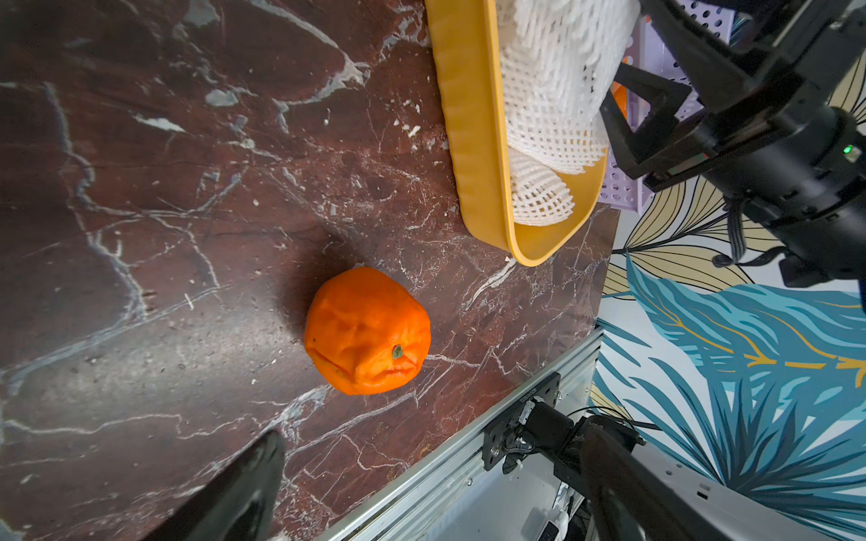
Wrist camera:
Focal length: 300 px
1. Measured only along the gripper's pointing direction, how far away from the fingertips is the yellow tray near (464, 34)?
Something like 16 centimetres.
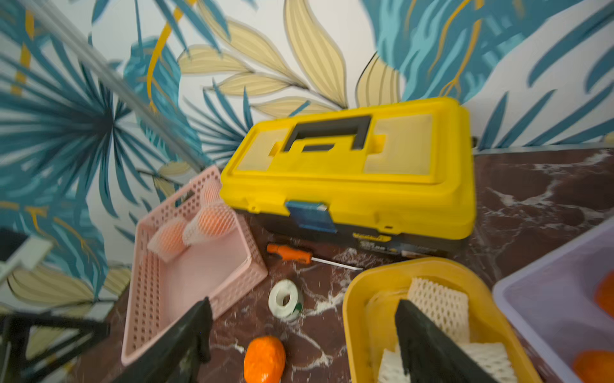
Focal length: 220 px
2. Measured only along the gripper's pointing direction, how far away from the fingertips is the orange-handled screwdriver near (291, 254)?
Something like 25 centimetres.
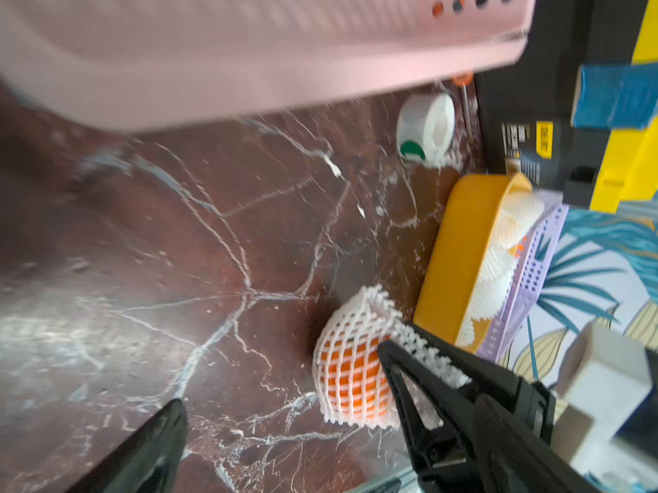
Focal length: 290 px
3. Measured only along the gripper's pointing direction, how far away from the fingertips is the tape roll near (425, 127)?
Something like 19 centimetres.
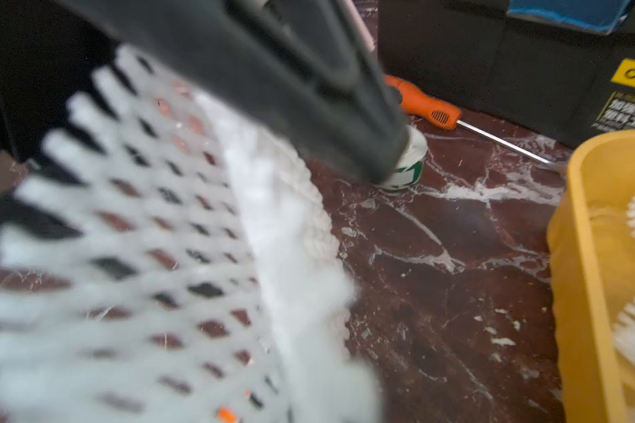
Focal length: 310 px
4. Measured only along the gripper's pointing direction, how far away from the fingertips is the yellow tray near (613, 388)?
Something like 1 centimetre.
